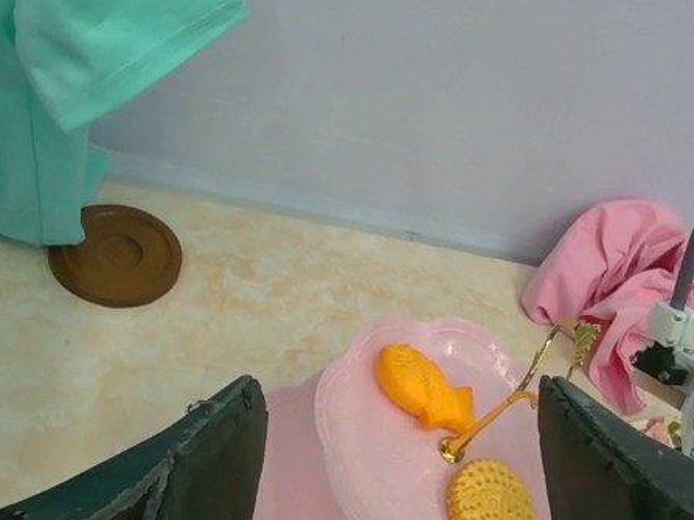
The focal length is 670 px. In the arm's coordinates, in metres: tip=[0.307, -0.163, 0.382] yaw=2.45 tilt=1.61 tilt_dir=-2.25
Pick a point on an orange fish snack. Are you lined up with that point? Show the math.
Orange fish snack: at (423, 387)
Spot straight below the gripper: below the picture
Error right in the picture ~ 0.072 m
Error up in the picture ~ 0.114 m
Picture right, in the arm's axes = (cos(yaw), sin(yaw)) = (cos(2.45), sin(2.45)) = (-0.770, 0.638)
Picture up, in the arm's axes = (-sin(yaw), cos(yaw)) = (-0.638, -0.770)
Move = error right * picture right + error up * picture up = 0.072 * (-0.770, 0.638) + 0.114 * (-0.638, -0.770) = (-0.128, -0.042) m
Target = tip + move = (0.307, -0.163) + (-0.128, -0.042) = (0.179, -0.205) m
Length of the move = sqrt((-0.128)**2 + (-0.042)**2) = 0.135 m
Lined up (within 0.02 m)? 0.135 >= 0.02, so no
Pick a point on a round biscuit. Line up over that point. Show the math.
Round biscuit: at (491, 506)
Spot straight below the gripper: below the picture
Error right in the picture ~ 0.113 m
Error up in the picture ~ 0.063 m
Picture right, in the arm's axes = (cos(yaw), sin(yaw)) = (cos(2.45), sin(2.45)) = (-0.770, 0.638)
Picture up, in the arm's axes = (-sin(yaw), cos(yaw)) = (-0.638, -0.770)
Move = error right * picture right + error up * picture up = 0.113 * (-0.770, 0.638) + 0.063 * (-0.638, -0.770) = (-0.127, 0.024) m
Target = tip + move = (0.307, -0.163) + (-0.127, 0.024) = (0.180, -0.139) m
Length of the move = sqrt((-0.127)**2 + 0.024**2) = 0.129 m
Lined up before moving (within 0.02 m)? 0.129 >= 0.02, so no
